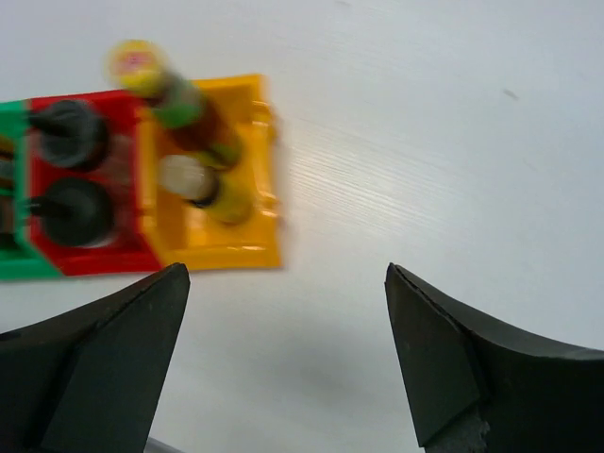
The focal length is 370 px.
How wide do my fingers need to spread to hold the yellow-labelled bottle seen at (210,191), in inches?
It measures about 1.3 inches.
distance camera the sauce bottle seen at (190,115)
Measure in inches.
11.6 inches, roughly.
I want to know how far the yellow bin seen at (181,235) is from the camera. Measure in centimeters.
It's about 40.6 centimeters away.
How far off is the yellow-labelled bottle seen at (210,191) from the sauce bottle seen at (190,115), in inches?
My estimate is 2.5 inches.
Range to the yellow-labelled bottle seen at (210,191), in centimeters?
Looks like 29.8 centimeters.
